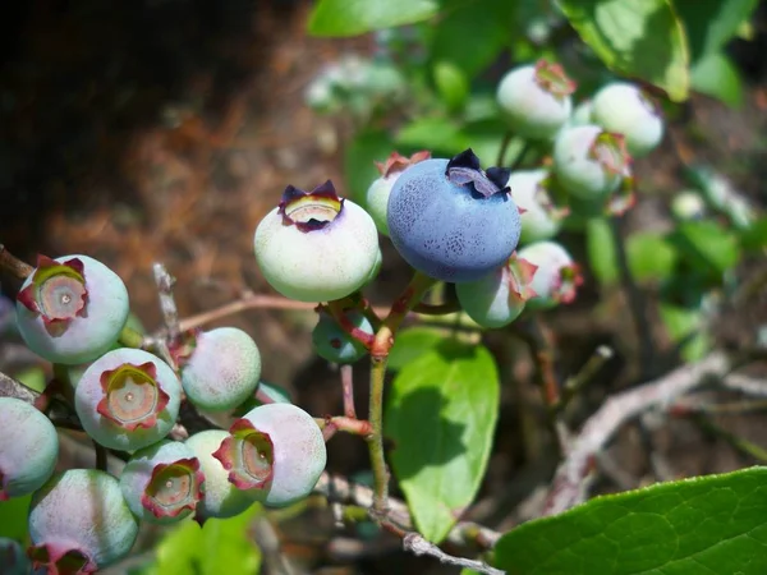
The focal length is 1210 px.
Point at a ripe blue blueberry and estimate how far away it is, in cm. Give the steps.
Location: (454, 217)
Opposite edges: (390, 196), (518, 240)
Size in the image = sqrt((518 - 390)^2 + (240 - 196)^2) = 135 px
Physical size: about 1.2 cm
Depth = focal length * physical size / size in the image = 1210 * 1.2 / 135 = 10.8 cm
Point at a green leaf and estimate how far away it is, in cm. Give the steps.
Location: (444, 432)
Opposite edges: (428, 537), (454, 343)
Size in the image = sqrt((454 - 428)^2 + (537 - 343)^2) = 196 px
Physical size: about 2.4 cm
Depth = focal length * physical size / size in the image = 1210 * 2.4 / 196 = 14.8 cm
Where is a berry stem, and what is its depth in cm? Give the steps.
Location: (380, 380)
Opposite edges: (372, 513), (416, 272)
Size in the image = sqrt((416 - 372)^2 + (513 - 272)^2) = 245 px
Physical size: about 2.4 cm
Depth = focal length * physical size / size in the image = 1210 * 2.4 / 245 = 11.9 cm
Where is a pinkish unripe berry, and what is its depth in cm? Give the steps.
Location: (316, 245)
Opposite edges: (255, 243), (377, 247)
Size in the image = sqrt((377 - 255)^2 + (247 - 243)^2) = 122 px
Physical size: about 1.1 cm
Depth = focal length * physical size / size in the image = 1210 * 1.1 / 122 = 10.9 cm
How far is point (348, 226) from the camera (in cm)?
10.8
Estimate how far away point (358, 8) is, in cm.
16.9
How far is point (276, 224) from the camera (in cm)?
10.9
